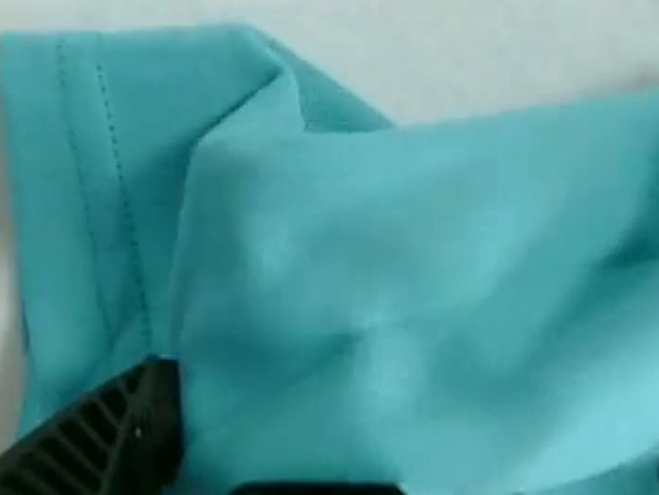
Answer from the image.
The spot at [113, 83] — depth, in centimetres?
15.3 centimetres
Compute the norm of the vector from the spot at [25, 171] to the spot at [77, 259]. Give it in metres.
0.019 metres
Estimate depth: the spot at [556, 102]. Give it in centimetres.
18.1 centimetres
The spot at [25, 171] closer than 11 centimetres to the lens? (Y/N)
N
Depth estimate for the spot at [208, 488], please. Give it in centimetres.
11.7 centimetres
